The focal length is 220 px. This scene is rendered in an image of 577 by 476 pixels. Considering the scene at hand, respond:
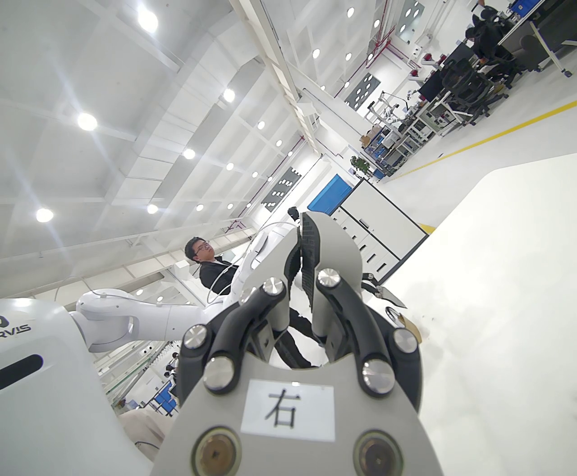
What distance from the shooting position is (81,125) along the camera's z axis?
2.37 metres

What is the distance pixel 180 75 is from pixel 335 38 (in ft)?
12.10

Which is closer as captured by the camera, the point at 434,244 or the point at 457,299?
the point at 457,299

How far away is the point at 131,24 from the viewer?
2018mm

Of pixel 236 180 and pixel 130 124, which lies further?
pixel 236 180

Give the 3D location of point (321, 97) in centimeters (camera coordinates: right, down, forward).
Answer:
(71.7, -304.7, 490.1)

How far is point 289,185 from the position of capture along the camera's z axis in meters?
6.37

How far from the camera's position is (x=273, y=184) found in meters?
6.46

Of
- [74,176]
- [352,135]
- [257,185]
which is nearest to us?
[74,176]

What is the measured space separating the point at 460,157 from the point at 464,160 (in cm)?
24.4

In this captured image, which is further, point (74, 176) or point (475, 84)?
point (475, 84)

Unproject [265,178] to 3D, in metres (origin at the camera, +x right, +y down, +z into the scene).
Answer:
(-0.729, -1.506, 6.455)

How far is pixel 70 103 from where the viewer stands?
2.14 metres

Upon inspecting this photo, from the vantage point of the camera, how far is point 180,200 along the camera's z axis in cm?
463.8

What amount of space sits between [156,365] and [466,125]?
771.7 cm

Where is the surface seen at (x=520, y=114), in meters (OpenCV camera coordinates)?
(2.530, -1.255, 2.131)

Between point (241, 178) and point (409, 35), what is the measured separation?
5.65m

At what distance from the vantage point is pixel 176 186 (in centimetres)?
433.9

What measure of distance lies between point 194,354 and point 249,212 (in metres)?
6.75

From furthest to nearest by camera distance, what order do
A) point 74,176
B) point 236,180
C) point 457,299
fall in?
1. point 236,180
2. point 74,176
3. point 457,299

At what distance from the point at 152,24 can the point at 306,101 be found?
3.58 m

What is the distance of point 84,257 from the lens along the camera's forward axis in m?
3.62

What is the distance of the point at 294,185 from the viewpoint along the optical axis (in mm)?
6358
